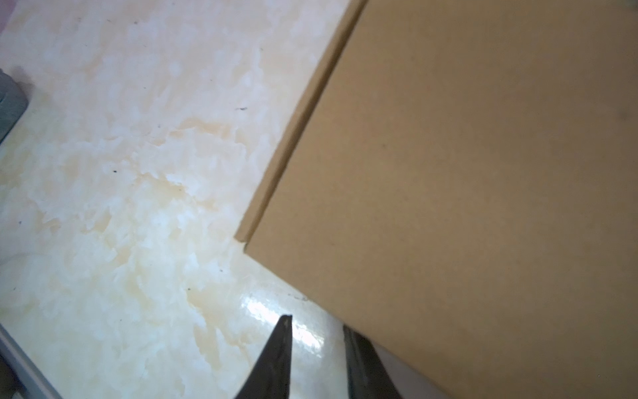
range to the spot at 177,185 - 17.0 centimeters
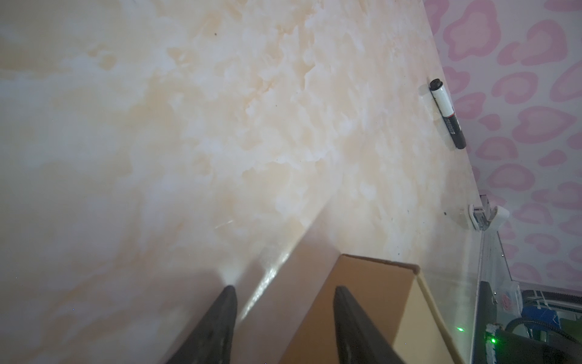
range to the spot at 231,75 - 11.3 centimeters
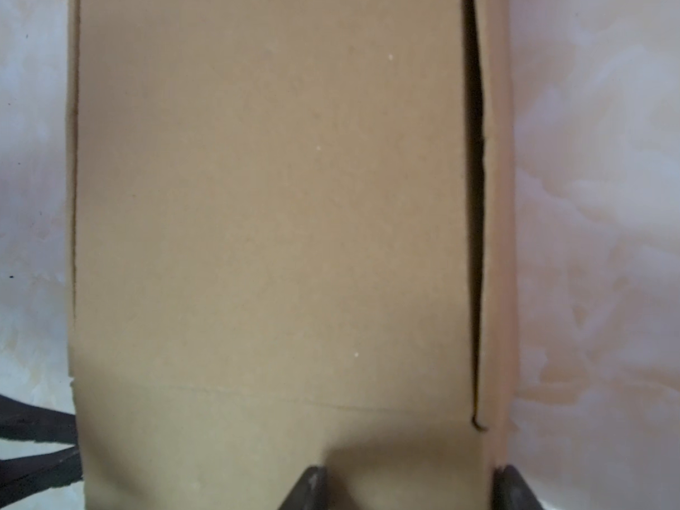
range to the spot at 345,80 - 9.4 centimeters
